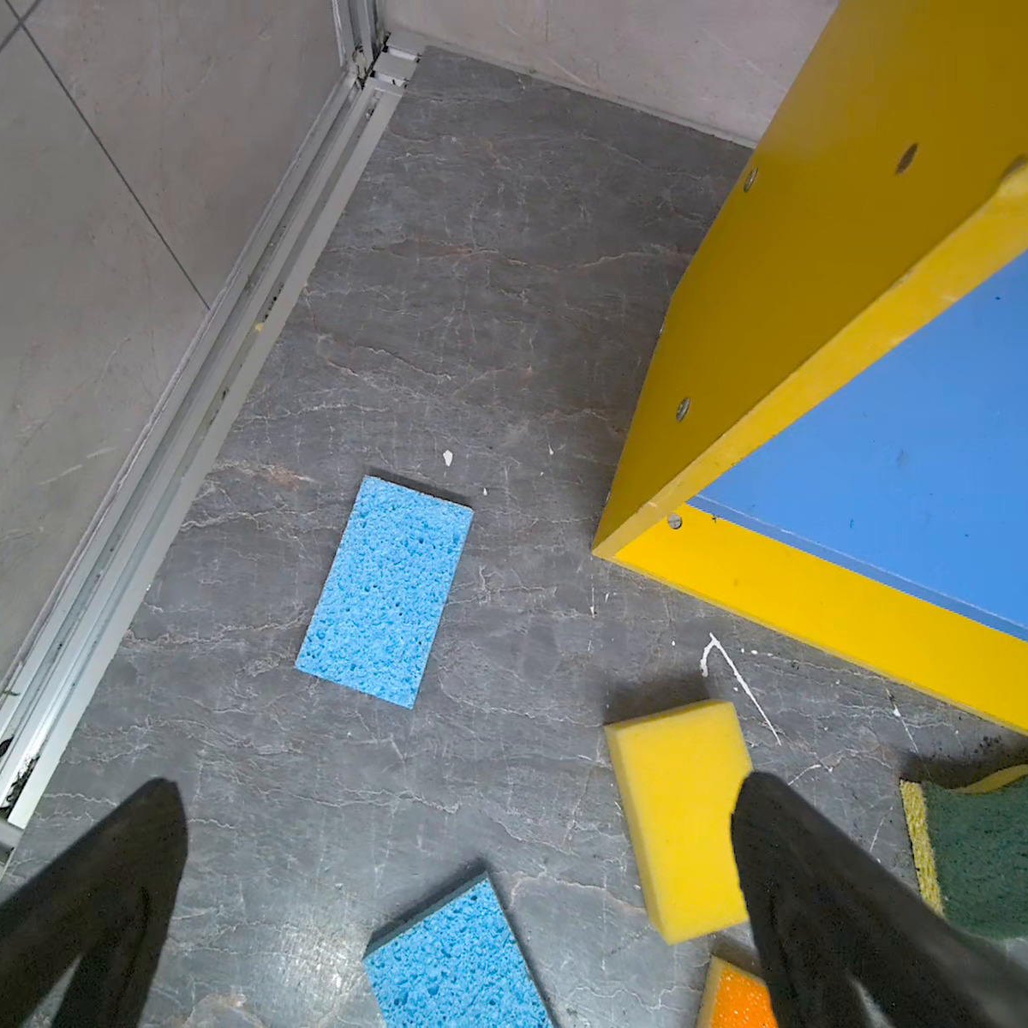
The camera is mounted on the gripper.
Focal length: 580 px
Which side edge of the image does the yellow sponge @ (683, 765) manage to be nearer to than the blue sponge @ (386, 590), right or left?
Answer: right
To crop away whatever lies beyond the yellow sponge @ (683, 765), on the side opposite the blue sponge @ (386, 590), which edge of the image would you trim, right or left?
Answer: right
